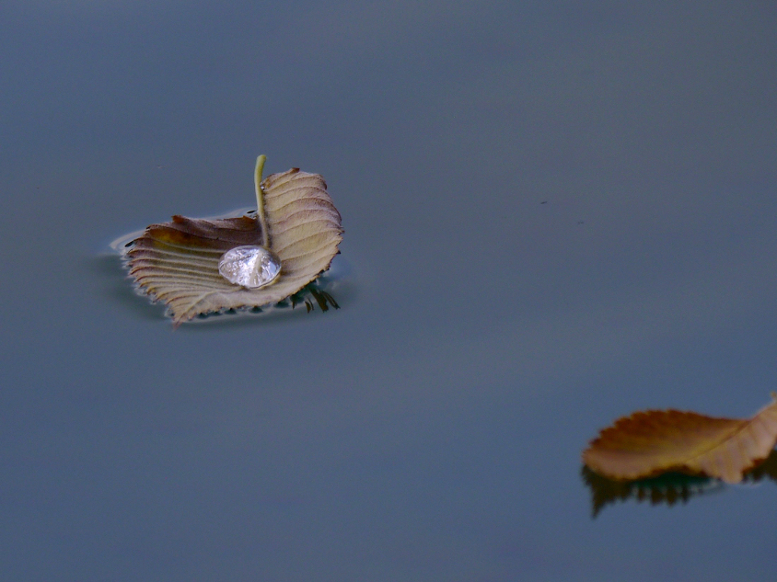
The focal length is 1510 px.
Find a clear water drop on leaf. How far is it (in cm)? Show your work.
Pixel: (249, 266)
Edge pixels: (219, 264), (281, 268)
Span in pixels = √((281 - 219)² + (268 - 264)²) = 62 px
Physical span ≈ 1.3 cm
Depth = focal length · physical span / span in pixels = 1510 · 1.3 / 62 = 31.7 cm
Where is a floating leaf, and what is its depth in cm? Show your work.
Pixel: (241, 251)
Edge pixels: (137, 285), (340, 219)
Span in pixels = √((340 - 137)² + (285 - 219)²) = 213 px
Physical span ≈ 4.4 cm
Depth = focal length · physical span / span in pixels = 1510 · 4.4 / 213 = 31.2 cm
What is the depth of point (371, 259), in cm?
31.3
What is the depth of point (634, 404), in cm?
28.3
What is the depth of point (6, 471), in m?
0.273
